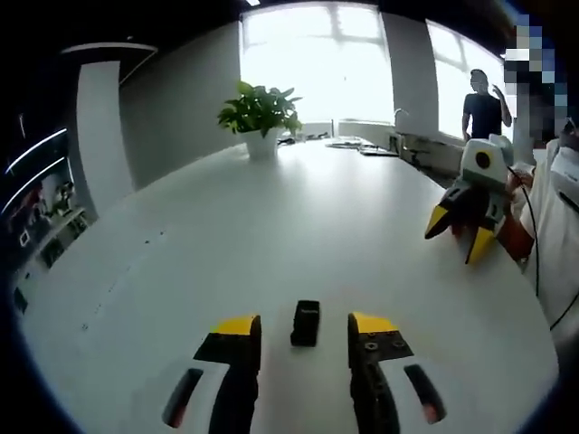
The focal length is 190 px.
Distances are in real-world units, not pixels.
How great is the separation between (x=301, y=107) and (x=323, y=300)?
2196 mm

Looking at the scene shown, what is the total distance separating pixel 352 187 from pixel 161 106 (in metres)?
2.77

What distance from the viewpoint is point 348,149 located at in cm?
83.4

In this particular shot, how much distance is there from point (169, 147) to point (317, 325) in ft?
8.95

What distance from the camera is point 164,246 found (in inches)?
10.28

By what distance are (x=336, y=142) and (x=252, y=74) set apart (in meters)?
1.54

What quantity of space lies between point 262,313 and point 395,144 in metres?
2.16

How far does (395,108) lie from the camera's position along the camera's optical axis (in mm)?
1601

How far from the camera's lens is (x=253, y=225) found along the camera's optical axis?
0.29m

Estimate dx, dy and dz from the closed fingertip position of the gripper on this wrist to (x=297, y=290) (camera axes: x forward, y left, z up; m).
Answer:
(0.055, -0.001, -0.011)

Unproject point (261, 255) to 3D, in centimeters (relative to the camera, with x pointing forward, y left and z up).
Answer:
(23.0, 4.4, -3.4)

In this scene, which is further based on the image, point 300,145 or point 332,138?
point 332,138

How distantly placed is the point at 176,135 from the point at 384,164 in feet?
8.03

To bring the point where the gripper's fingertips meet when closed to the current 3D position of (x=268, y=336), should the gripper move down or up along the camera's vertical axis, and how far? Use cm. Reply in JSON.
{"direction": "down", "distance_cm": 3.9}

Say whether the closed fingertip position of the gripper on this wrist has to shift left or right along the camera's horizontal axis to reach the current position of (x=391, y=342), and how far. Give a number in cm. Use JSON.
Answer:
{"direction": "right", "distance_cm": 4.7}

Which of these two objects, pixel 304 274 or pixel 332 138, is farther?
pixel 332 138

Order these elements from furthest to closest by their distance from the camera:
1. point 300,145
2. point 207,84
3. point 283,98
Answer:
point 207,84
point 300,145
point 283,98

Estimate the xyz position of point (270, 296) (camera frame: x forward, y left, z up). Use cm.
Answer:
(17.6, 2.7, -6.6)

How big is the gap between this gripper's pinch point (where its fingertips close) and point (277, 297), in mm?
55

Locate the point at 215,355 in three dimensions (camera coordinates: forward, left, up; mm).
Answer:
(61, 34, -53)

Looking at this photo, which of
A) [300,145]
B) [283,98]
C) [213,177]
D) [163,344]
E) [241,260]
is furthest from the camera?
[300,145]

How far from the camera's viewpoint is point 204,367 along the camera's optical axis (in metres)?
0.05

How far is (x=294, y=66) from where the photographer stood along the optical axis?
157.2 centimetres

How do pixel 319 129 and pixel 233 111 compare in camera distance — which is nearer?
pixel 233 111

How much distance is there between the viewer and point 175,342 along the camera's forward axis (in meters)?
0.13

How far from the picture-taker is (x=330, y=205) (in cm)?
33.2

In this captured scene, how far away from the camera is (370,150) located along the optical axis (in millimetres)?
783
